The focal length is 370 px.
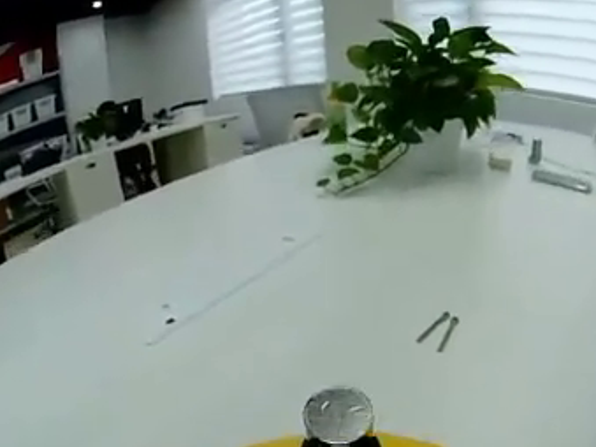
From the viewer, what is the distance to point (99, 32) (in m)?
4.336

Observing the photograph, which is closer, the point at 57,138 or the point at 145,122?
the point at 145,122

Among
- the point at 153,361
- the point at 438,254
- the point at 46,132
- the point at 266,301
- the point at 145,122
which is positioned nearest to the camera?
the point at 153,361

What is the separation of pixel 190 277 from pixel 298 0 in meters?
3.235

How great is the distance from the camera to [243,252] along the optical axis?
53.3cm

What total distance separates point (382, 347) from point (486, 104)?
0.693m

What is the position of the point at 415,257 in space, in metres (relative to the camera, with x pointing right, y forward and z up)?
(0.150, 0.457, -0.042)

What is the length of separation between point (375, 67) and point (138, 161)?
3382mm

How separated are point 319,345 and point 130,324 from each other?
0.227 m

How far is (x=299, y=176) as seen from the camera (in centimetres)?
88.6

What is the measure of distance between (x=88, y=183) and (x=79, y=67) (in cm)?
300.7

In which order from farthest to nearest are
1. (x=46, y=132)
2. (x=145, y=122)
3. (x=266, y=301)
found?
1. (x=46, y=132)
2. (x=145, y=122)
3. (x=266, y=301)

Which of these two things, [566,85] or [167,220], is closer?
[167,220]

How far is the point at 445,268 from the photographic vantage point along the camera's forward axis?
0.423 m

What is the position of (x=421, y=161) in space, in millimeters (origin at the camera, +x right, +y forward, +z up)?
(270, 792, 144)

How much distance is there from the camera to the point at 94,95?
4.458 metres

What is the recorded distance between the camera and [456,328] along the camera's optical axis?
0.321 meters

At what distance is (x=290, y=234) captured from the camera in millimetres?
570

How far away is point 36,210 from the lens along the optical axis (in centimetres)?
362.9

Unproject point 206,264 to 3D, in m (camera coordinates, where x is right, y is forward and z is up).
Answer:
(-0.129, 0.511, -0.056)

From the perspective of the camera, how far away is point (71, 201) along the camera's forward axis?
244.6 cm

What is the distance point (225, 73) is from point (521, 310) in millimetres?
4121

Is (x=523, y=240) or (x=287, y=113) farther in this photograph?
(x=287, y=113)
